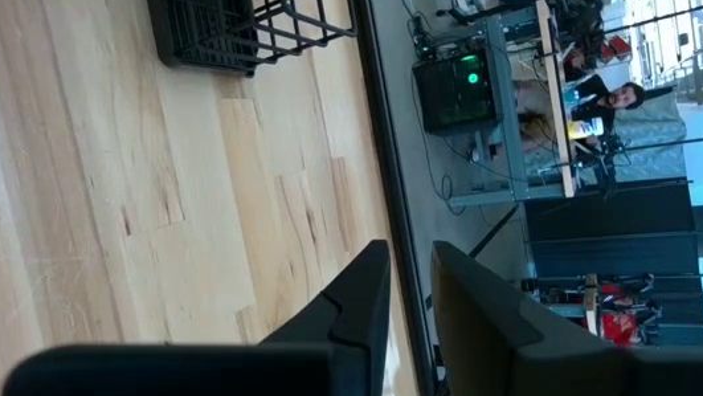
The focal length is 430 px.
### Distance of the spot at <23, 309> relative to the spot at <158, 118>? Use cm.
12.3

### Please tell me the depth of the spot at <654, 15> as seen from the camera. Use cm.
335.7

### What distance is the spot at <158, 118> from the camera at? Use cm.
26.5

